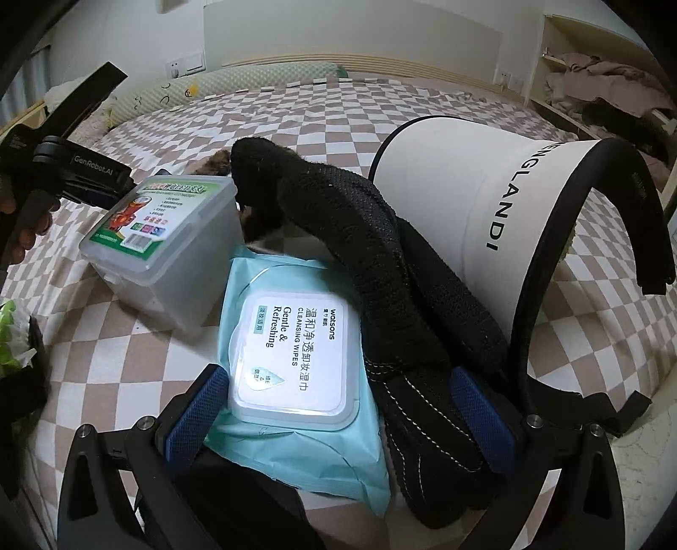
Operator: Let me know the depth of point (309,453).
(A) 2.3 cm
(B) 18.6 cm
(C) 4.6 cm
(D) 9.2 cm
Robot: D
Operator: Quick one: depth of point (475,400)?
(A) 4.5 cm
(B) 7.8 cm
Robot: B
Operator: Range to point (233,127)?
(A) 37.9 cm
(B) 19.6 cm
(C) 73.2 cm
(D) 141.5 cm
Robot: A
